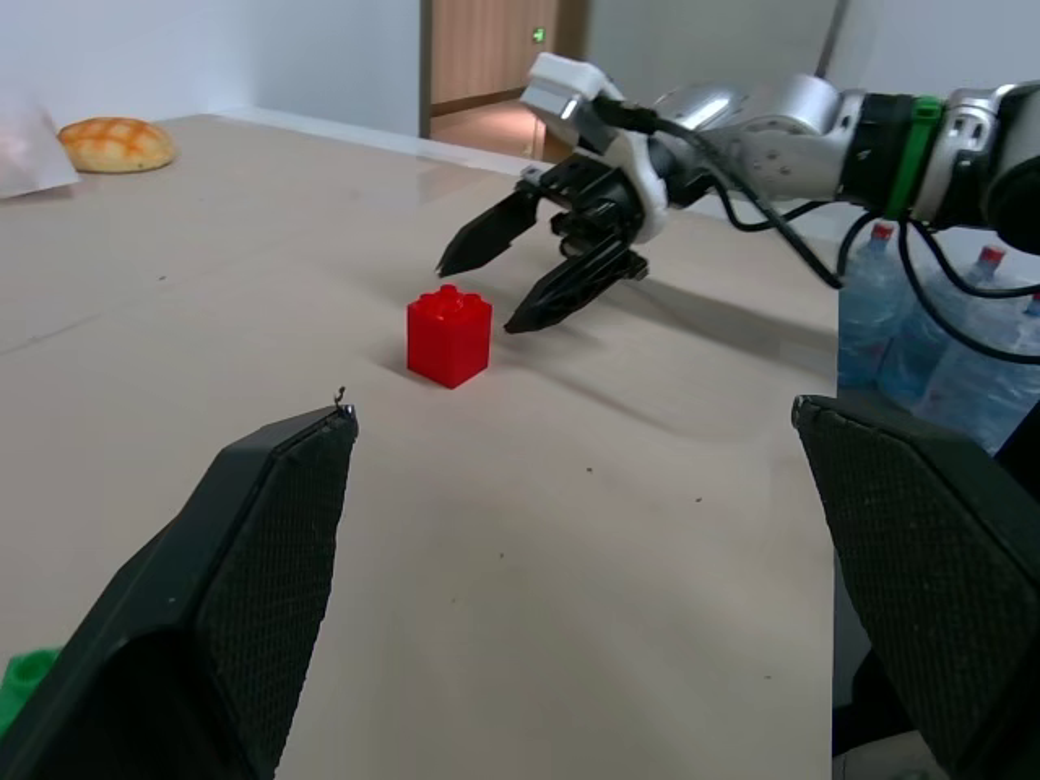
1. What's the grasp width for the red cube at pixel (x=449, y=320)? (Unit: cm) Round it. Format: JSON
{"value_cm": 4}
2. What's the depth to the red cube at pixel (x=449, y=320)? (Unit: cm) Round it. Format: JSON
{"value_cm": 31}
